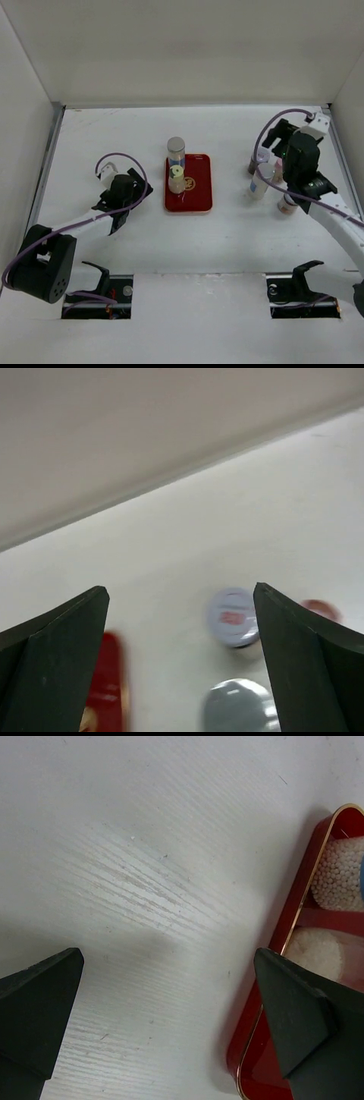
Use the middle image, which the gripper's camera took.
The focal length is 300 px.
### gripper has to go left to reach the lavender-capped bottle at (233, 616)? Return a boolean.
False

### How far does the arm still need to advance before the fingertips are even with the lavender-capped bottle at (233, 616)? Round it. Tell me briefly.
Estimated 6 centimetres.

